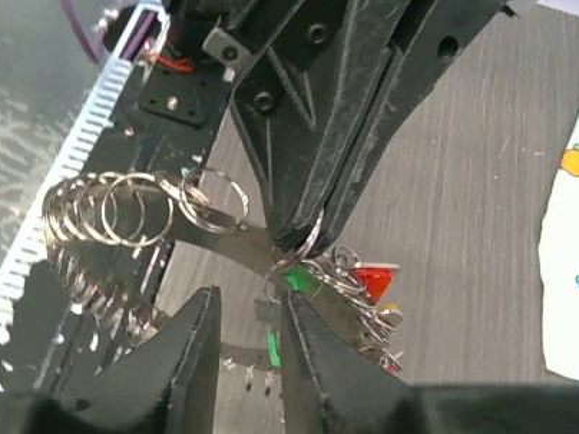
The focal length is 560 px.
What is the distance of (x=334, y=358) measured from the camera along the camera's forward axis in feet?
0.312

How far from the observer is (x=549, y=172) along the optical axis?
0.612 m

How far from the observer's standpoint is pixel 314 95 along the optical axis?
0.591 ft

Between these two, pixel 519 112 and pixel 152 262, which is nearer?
pixel 152 262

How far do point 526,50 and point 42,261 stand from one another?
0.596 meters

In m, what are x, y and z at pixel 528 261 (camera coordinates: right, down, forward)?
(0.230, 0.043, 0.554)

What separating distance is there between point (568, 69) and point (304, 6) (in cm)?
61.2

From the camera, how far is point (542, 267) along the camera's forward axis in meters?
0.553

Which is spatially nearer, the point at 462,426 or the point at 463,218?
the point at 462,426

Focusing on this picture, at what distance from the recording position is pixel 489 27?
0.705 m

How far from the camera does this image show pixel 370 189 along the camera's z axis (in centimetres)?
56.0

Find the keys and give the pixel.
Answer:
(359, 300)

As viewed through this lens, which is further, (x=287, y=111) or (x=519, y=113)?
(x=519, y=113)

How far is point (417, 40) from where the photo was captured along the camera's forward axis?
6.94 inches

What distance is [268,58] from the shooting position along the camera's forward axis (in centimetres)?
19.5

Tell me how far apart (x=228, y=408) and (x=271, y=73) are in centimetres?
31.5

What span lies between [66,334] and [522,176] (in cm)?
47.3

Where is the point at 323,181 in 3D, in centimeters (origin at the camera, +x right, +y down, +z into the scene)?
(0.9, -1.0, 15.7)
